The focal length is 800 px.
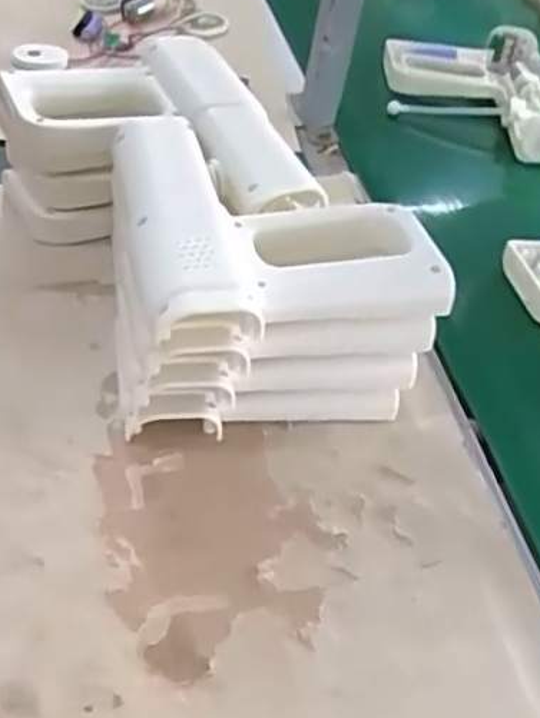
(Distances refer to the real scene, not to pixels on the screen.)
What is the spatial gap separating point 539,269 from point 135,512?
0.393m

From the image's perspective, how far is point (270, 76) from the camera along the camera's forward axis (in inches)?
45.20

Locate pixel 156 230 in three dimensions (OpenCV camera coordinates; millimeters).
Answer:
(-67, -76, 470)

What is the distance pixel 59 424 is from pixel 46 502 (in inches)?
2.33

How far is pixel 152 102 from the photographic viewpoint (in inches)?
23.08

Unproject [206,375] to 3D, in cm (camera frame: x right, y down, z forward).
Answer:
(-3.8, 1.0, 47.8)

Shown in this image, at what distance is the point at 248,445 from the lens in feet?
1.682

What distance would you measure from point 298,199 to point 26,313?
8.47 inches

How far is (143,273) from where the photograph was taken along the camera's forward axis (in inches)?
17.61

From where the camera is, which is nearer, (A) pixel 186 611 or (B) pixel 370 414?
(A) pixel 186 611

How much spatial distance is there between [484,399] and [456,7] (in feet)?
3.417

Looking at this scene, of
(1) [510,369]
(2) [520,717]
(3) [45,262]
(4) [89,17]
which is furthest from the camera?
(4) [89,17]

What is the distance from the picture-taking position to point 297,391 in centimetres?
51.1

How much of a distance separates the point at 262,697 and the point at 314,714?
2.7 centimetres

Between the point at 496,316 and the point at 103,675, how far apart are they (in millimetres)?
434

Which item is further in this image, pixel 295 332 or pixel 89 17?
pixel 89 17

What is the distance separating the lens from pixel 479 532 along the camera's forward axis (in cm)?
48.2

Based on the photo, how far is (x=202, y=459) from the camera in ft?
1.657

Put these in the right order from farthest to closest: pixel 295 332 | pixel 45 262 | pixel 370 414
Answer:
pixel 45 262
pixel 370 414
pixel 295 332

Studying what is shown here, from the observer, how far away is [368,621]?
44.1 centimetres

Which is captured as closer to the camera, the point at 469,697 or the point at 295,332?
the point at 469,697

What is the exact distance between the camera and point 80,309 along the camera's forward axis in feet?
1.899

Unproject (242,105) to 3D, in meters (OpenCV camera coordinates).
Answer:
(-0.020, -0.183, 0.569)
